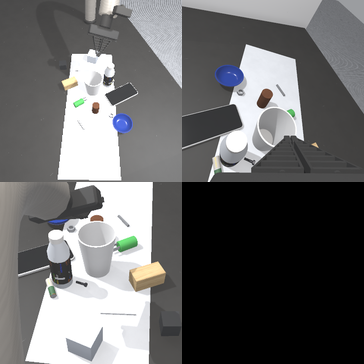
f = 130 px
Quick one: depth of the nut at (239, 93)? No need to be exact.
38cm
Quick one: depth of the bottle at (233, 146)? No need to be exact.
17cm
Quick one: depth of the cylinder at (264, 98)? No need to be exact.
34cm
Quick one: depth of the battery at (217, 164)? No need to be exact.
26cm
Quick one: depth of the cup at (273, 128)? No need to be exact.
33cm
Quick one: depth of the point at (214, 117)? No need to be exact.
32cm
